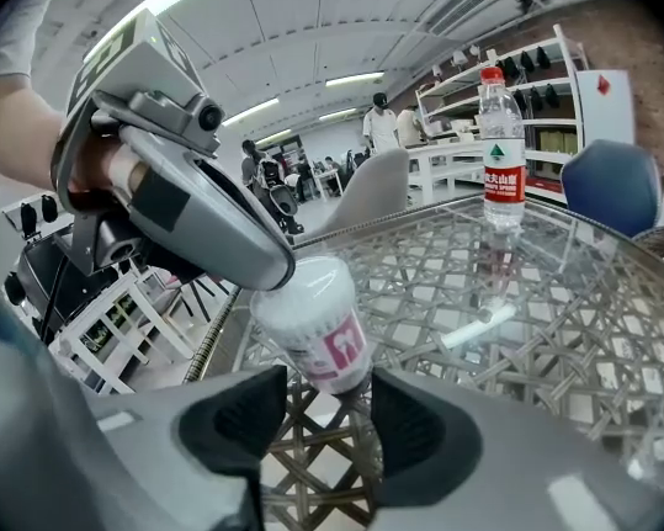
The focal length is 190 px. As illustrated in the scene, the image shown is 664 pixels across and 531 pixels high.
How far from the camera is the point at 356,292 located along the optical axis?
222 millimetres

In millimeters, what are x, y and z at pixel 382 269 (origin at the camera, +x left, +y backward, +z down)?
(-69, -247, 5)

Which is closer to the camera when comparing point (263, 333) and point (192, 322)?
point (263, 333)

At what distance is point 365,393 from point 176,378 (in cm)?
157.2

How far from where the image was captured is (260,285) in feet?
0.284

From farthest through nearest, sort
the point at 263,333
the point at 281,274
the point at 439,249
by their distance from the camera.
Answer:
the point at 439,249 → the point at 263,333 → the point at 281,274

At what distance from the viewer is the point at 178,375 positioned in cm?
97.2

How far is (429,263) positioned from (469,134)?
5.940 ft

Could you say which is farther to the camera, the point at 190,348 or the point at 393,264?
the point at 190,348

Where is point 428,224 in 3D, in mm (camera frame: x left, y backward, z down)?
(-182, -326, -78)

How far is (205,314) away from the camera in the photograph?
1.405m

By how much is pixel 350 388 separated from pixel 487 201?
1.040 feet

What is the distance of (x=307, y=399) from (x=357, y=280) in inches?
6.19

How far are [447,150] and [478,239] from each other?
48.75 inches

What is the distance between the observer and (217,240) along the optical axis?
0.259 ft

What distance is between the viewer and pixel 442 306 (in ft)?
0.529

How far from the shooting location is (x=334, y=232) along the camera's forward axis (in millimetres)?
388

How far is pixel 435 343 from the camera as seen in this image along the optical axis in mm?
132

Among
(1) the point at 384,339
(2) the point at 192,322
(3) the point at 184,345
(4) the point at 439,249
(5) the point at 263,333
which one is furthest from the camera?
(2) the point at 192,322

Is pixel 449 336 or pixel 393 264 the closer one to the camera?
pixel 449 336

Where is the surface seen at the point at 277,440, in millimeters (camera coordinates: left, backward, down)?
(39, -98, 126)

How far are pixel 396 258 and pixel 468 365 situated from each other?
0.580 feet

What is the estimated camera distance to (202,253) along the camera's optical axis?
0.079 m
